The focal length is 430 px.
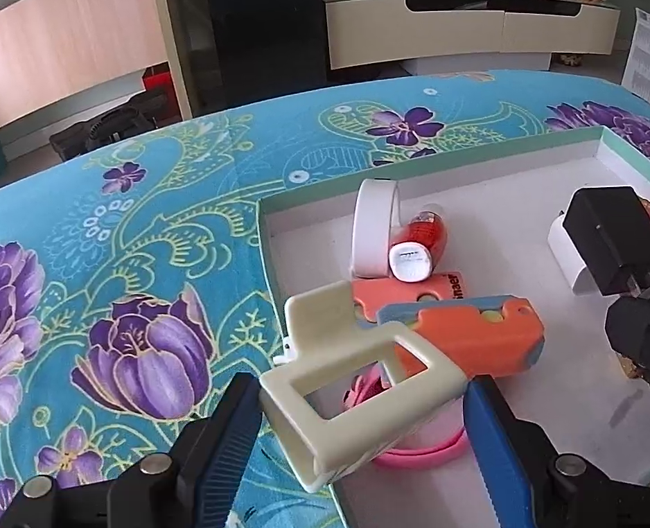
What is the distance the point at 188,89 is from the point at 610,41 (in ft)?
5.678

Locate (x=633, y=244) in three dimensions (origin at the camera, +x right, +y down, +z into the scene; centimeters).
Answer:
(14.7, -1.0, 16.5)

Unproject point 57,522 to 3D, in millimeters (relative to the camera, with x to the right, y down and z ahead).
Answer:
(-49, 46, 55)

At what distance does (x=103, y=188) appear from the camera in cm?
32.8

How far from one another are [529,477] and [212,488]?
61 mm

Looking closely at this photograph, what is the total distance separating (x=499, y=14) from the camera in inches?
47.52

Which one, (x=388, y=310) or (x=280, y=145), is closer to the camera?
(x=388, y=310)

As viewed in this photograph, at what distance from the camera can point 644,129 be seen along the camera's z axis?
1.086ft

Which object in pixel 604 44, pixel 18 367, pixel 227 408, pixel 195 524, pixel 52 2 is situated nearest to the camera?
pixel 195 524

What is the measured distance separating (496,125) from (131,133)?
102.5cm

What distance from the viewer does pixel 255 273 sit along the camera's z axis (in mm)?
255

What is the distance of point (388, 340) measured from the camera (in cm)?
12.4

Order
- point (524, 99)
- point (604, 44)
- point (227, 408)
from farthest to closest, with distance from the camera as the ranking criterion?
point (604, 44)
point (524, 99)
point (227, 408)

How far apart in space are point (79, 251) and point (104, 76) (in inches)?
47.92

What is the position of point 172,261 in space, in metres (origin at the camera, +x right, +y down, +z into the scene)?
(-0.100, -0.002, 0.268)

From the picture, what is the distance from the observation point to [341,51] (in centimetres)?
121.1

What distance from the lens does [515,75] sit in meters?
0.406

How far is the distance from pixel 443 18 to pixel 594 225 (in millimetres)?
1306

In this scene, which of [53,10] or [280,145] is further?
[53,10]

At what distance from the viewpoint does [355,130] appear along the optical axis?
34.7cm

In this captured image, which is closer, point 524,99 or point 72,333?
point 72,333

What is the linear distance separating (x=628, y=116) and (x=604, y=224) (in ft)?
0.963

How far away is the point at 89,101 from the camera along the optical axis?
135.0 cm
